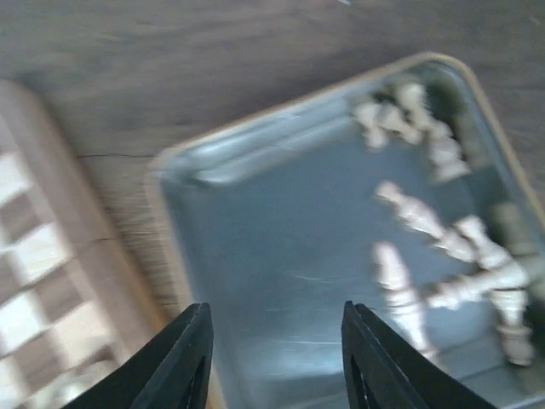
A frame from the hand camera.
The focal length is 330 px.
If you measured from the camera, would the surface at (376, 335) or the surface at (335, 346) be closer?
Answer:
the surface at (376, 335)
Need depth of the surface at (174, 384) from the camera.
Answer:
63mm
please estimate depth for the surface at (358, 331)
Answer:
75mm
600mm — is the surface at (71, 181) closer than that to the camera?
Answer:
yes
